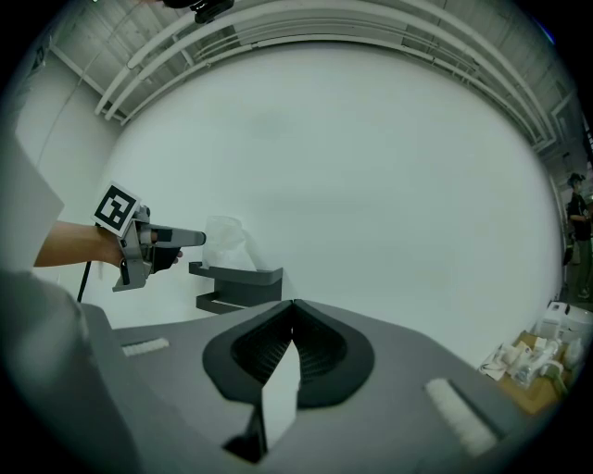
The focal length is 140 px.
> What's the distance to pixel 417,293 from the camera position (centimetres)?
Roughly 26.8 centimetres from the viewpoint.
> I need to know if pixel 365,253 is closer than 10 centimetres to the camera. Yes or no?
no
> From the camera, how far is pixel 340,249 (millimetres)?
Around 310 millimetres.
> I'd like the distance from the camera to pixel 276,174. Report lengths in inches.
Depth: 13.5 inches.
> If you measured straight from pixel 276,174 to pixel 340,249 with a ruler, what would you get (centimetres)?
About 24.5 centimetres, straight-line.
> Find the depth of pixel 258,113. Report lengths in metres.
It's about 0.390 metres away.
